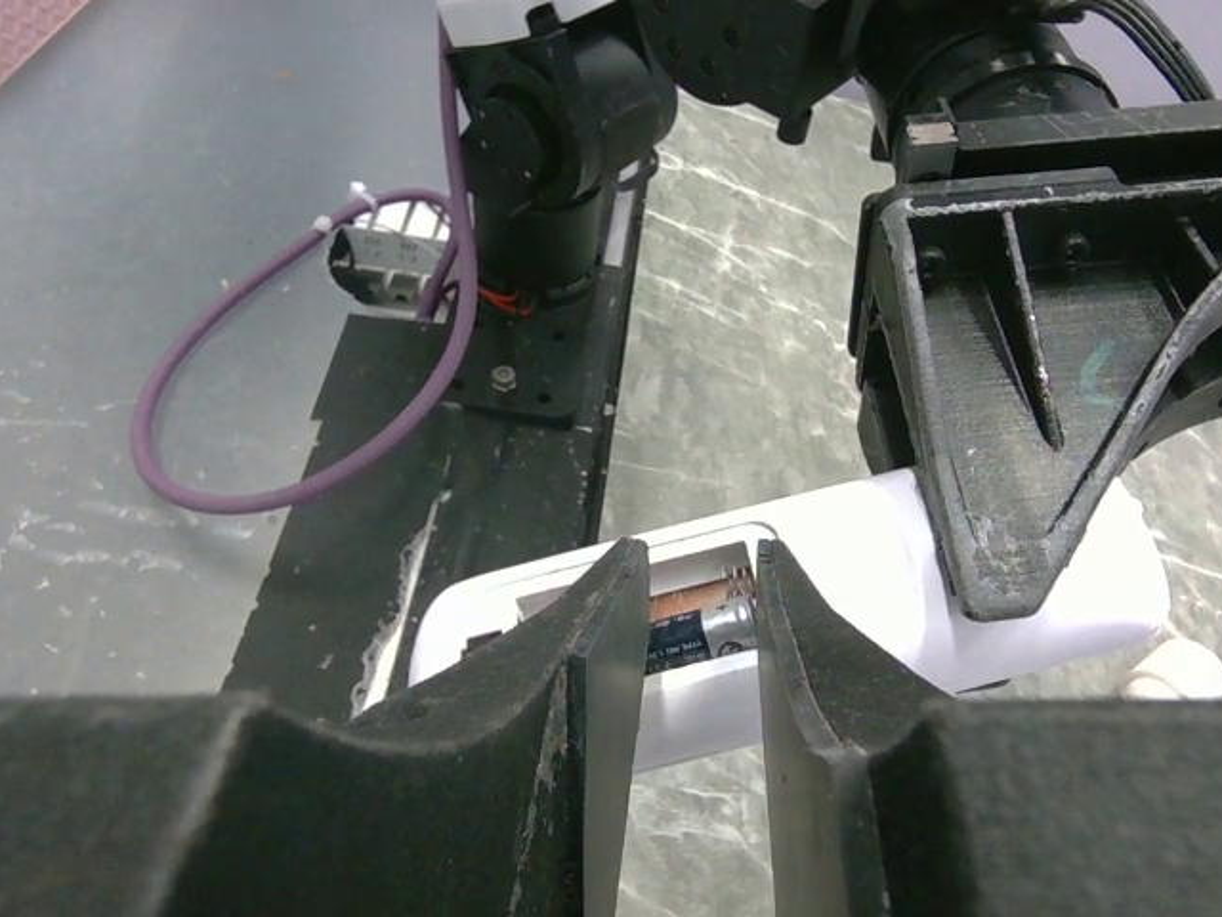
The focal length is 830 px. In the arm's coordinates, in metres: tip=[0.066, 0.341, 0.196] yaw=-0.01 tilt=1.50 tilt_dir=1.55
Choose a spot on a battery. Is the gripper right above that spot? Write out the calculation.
Battery: at (699, 631)
Going straight down, the gripper lands at: (693, 570)
Offset right in the picture ≈ 0.002 m
Offset up in the picture ≈ -0.010 m
Picture right, in the arm's axes = (cos(yaw), sin(yaw)) = (cos(-0.01), sin(-0.01)) = (1.000, -0.010)
Picture up, in the arm's axes = (-sin(yaw), cos(yaw)) = (0.010, 1.000)
Move = offset right · picture right + offset up · picture up = 0.002 · (1.000, -0.010) + (-0.010) · (0.010, 1.000) = (0.002, -0.010) m
New position = tip + move = (0.066, 0.341) + (0.002, -0.010) = (0.068, 0.331) m
Distance to move = √(0.002² + (-0.010)²) = 0.010 m
Lined up (within 0.02 m)? 0.010 < 0.02, so yes
